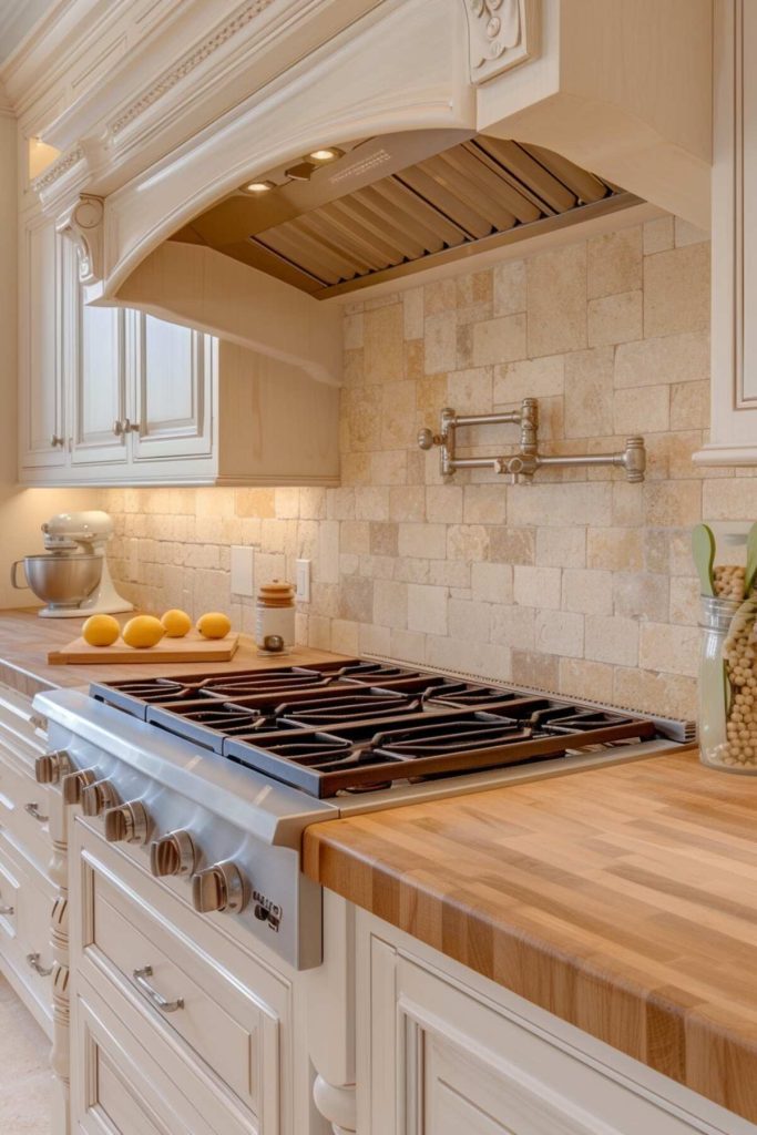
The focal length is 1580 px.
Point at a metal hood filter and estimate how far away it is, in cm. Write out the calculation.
Position in the image: (402, 208)
Edges: (177, 239), (633, 195)
Apparent size = √((633 - 177)² + (239 - 195)²) = 458 px
Actual size ≈ 96.3 cm
Distance from the camera = focal length × actual size / apparent size = 1580 × 96.3 / 458 = 332.2 cm
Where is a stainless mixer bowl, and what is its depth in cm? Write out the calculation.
Position in the image: (59, 576)
Edges: (10, 576), (99, 578)
Apparent size = √((99 - 10)² + (578 - 576)²) = 89 px
Actual size ≈ 27.0 cm
Distance from the camera = focal length × actual size / apparent size = 1580 × 27.0 / 89 = 479.3 cm
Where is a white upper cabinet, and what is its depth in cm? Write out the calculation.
Position in the image: (153, 394)
Edges: (21, 341), (337, 467)
Apparent size = √((337 - 21)² + (467 - 341)²) = 340 px
Actual size ≈ 90.6 cm
Distance from the camera = focal length × actual size / apparent size = 1580 × 90.6 / 340 = 421.0 cm
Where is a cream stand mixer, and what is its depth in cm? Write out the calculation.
Position in the image: (73, 568)
Edges: (73, 617), (74, 512)
Apparent size = √((74 - 73)² + (617 - 512)²) = 105 px
Actual size ≈ 32.3 cm
Distance from the camera = focal length × actual size / apparent size = 1580 × 32.3 / 105 = 486.0 cm
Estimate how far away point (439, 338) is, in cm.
358.8
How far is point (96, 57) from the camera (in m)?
4.595
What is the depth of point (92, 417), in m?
4.572
